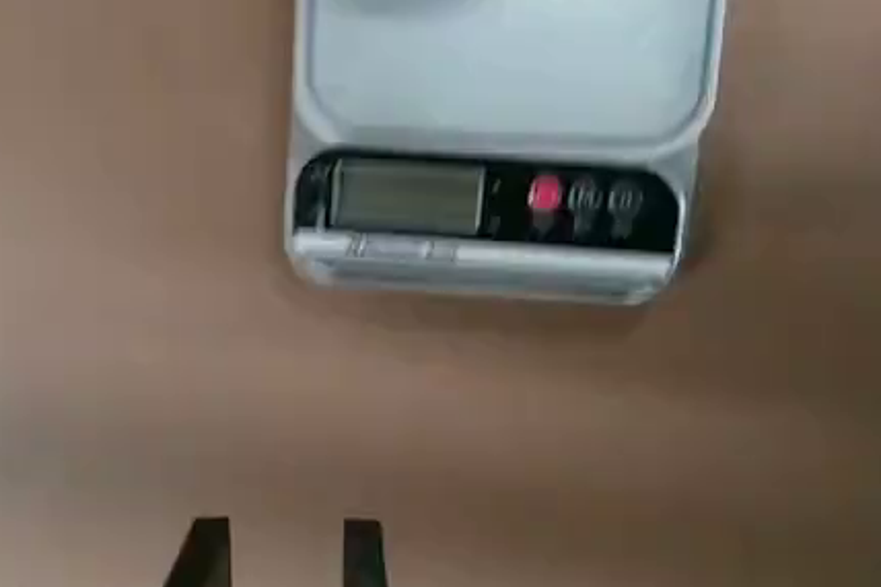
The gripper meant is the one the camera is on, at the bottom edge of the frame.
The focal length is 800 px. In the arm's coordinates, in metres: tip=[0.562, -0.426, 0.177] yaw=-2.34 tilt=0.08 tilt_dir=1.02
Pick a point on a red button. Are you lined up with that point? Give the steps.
Red button: pixel (548, 192)
Where the gripper would land: (348, 365)
Error right in the picture ≈ 0.075 m
Error up in the picture ≈ 0.070 m
Picture right, in the arm's axes = (cos(yaw), sin(yaw)) = (cos(-2.34), sin(-2.34)) = (-0.696, -0.718)
Picture up, in the arm's axes = (-sin(yaw), cos(yaw)) = (0.718, -0.696)
Move = error right × picture right + error up × picture up = 0.075 × (-0.696, -0.718) + 0.070 × (0.718, -0.696) = (-0.002, -0.103) m
Goal = tip + move = (0.562, -0.426) + (-0.002, -0.103) = (0.560, -0.529) m
Distance to move = √((-0.002)² + (-0.103)²) = 0.103 m
Lined up (within 0.02 m)? 0.103 ≥ 0.02, so no
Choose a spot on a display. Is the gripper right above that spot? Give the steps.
Display: pixel (379, 196)
Where the gripper would land: (348, 365)
Error right in the picture ≈ 0.013 m
Error up in the picture ≈ 0.068 m
Picture right, in the arm's axes = (cos(yaw), sin(yaw)) = (cos(-2.34), sin(-2.34)) = (-0.696, -0.718)
Picture up, in the arm's axes = (-sin(yaw), cos(yaw)) = (0.718, -0.696)
Move = error right × picture right + error up × picture up = 0.013 × (-0.696, -0.718) + 0.068 × (0.718, -0.696) = (0.040, -0.057) m
Goal = tip + move = (0.562, -0.426) + (0.040, -0.057) = (0.602, -0.483) m
Distance to move = √(0.040² + (-0.057)²) = 0.070 m
Lined up (within 0.02 m)? 0.070 ≥ 0.02, so no
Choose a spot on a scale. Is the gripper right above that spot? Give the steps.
Scale: pixel (513, 7)
Where the gripper would land: (348, 365)
Error right in the picture ≈ 0.059 m
Error up in the picture ≈ 0.132 m
Picture right, in the arm's axes = (cos(yaw), sin(yaw)) = (cos(-2.34), sin(-2.34)) = (-0.696, -0.718)
Picture up, in the arm's axes = (-sin(yaw), cos(yaw)) = (0.718, -0.696)
Move = error right × picture right + error up × picture up = 0.059 × (-0.696, -0.718) + 0.132 × (0.718, -0.696) = (0.054, -0.134) m
Goal = tip + move = (0.562, -0.426) + (0.054, -0.134) = (0.616, -0.560) m
Distance to move = √(0.054² + (-0.134)²) = 0.144 m
Lined up (within 0.02 m)? 0.144 ≥ 0.02, so no
